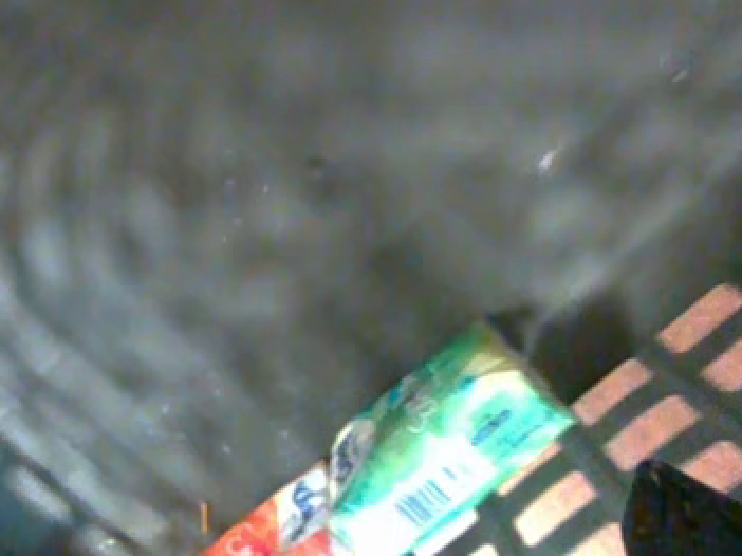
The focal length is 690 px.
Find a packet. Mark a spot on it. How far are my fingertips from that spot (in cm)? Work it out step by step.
Where the fingertips would meet: pixel (282, 504), depth ≈ 9.5 cm
Packet: pixel (468, 419), depth ≈ 19.8 cm
Forward = object depth - fingertip depth = 19.8 - 9.5 = 10.3 cm
Right of the fingertips ≈ 5.3 cm
Down from the fingertips ≈ 1.2 cm
Total distance = √(forward² + right² + down²) = √(10.3² + 5.3² + 1.2²) = 11.6 cm
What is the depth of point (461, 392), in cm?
20.2
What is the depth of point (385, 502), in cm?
20.4
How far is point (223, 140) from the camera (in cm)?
22.7
